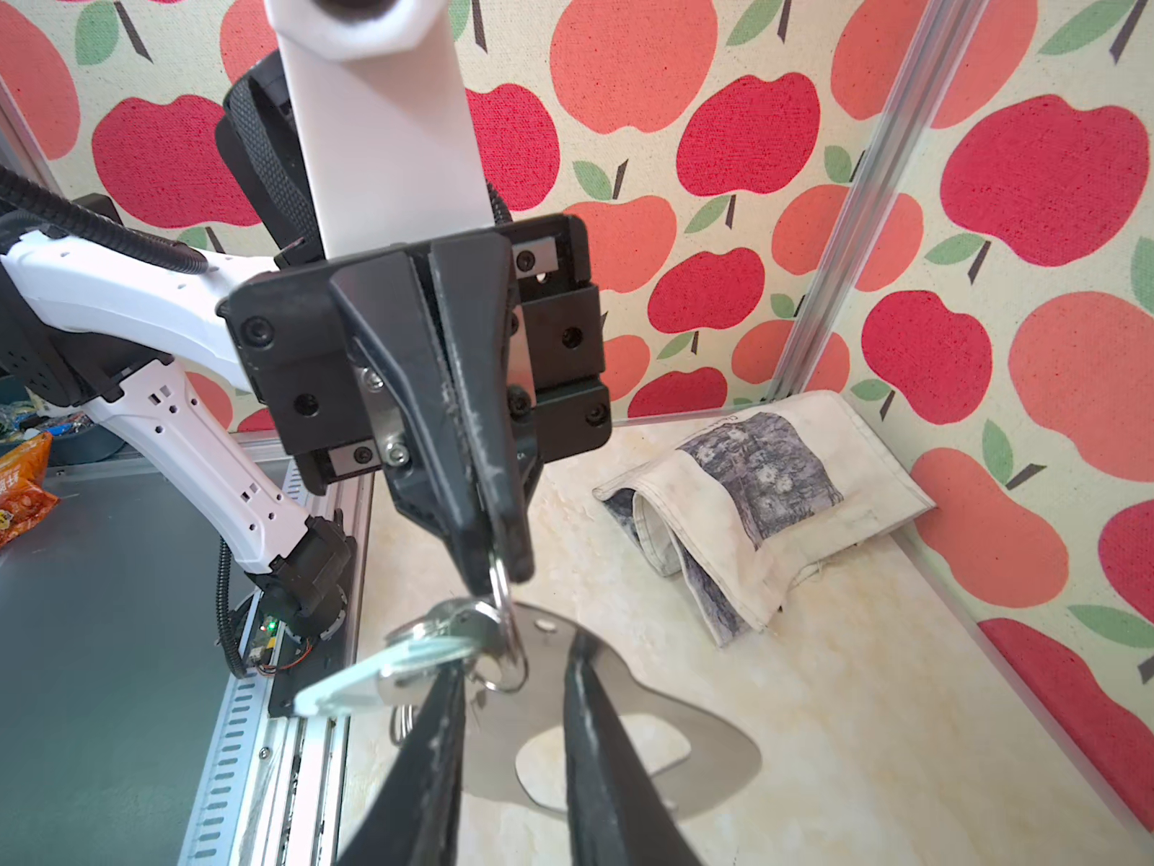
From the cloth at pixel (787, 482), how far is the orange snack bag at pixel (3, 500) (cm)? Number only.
101.9

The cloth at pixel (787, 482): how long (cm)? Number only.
34.8

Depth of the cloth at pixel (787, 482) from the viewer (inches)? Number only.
24.6

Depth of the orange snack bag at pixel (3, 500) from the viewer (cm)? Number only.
63.1

